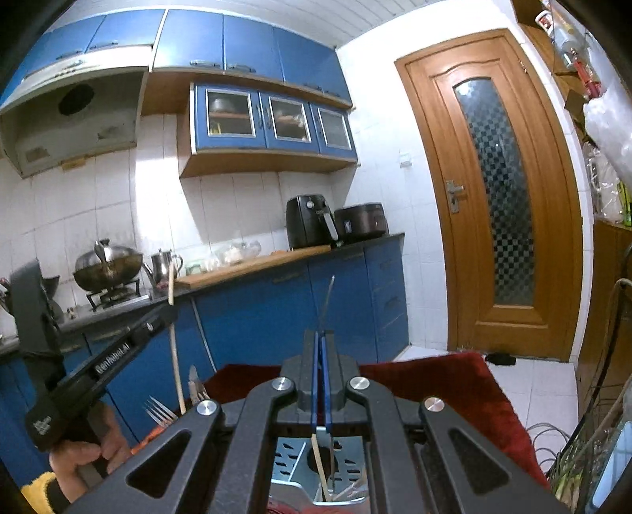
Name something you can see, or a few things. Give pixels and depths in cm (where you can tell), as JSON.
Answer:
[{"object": "knife", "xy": [194, 380], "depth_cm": 22.6}, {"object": "holder", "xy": [292, 459]}, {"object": "thin dark metal utensil", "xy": [327, 298]}, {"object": "metal fork", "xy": [158, 411]}, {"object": "wooden door", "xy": [494, 198], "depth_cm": 97.4}, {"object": "red flowered cloth", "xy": [454, 388], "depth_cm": 30.6}]

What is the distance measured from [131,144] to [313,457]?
1385mm

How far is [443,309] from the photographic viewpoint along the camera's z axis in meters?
1.35

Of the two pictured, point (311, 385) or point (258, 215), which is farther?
point (258, 215)

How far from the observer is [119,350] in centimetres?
10.6

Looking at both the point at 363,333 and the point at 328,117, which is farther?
the point at 328,117

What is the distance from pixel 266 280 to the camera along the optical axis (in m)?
0.84

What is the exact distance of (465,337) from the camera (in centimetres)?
126.1

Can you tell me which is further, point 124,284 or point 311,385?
point 124,284

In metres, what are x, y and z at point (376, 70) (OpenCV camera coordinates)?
(0.405, -1.387, 1.172)

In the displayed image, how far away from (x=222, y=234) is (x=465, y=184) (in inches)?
53.19

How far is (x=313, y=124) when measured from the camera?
1.24 meters

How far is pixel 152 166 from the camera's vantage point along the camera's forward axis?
0.94 metres

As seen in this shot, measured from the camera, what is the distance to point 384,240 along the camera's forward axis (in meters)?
1.30

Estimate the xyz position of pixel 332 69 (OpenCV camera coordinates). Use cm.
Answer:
(10.9, -143.8, 125.0)

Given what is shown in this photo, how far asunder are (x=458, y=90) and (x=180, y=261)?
5.660ft

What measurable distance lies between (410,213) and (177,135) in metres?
1.43

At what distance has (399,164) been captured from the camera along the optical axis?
4.351 ft
